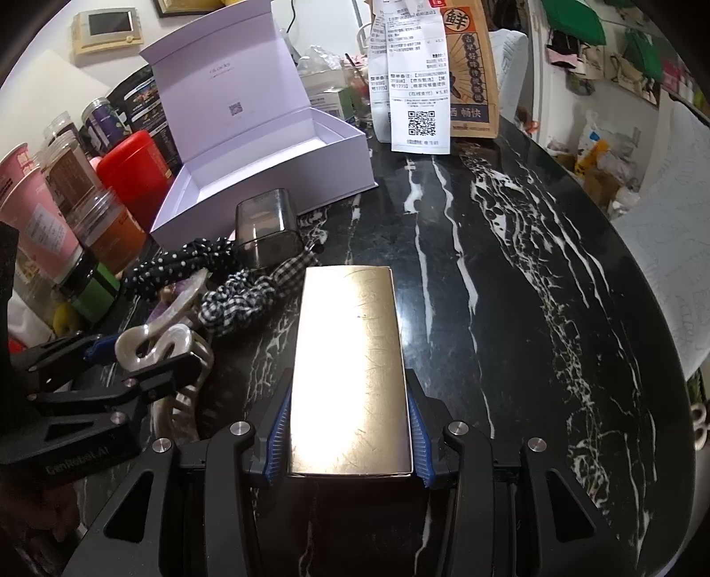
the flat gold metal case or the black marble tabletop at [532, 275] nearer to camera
The flat gold metal case
